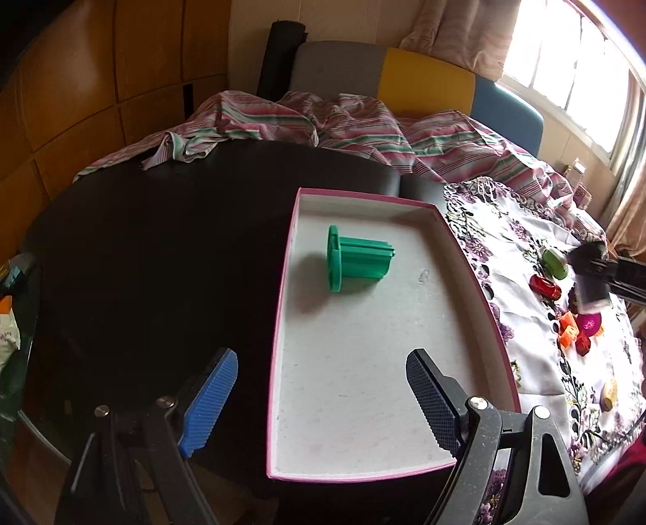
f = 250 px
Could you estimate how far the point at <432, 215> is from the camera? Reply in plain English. It's roughly 30 centimeters from the lens.
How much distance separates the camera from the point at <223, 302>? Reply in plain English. 22 centimeters.
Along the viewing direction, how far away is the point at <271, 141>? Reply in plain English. That's 50 centimeters.
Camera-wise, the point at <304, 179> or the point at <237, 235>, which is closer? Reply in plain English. That would be the point at <237, 235>.
